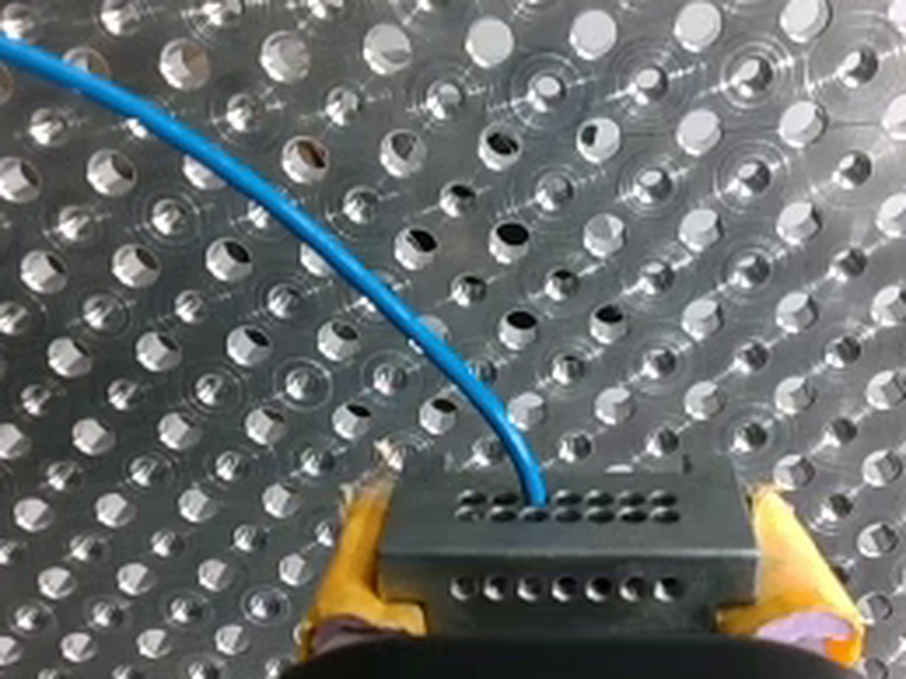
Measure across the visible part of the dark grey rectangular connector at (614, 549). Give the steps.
Real size ≈ 4.0 cm
Opposite edges: (383, 549), (757, 549)
Size in the image = 757 − 383 = 374 px
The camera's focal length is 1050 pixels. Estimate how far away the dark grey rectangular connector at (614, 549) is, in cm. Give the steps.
Depth = focal length × real size / size in the image = 1050 × 4.0 / 374 = 11.2 cm
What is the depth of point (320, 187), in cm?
21.8
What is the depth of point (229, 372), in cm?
23.7
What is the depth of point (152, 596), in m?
0.265
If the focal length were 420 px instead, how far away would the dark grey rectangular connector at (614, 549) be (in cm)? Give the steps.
Depth = focal length × real size / size in the image = 420 × 4.0 / 374 = 4.5 cm
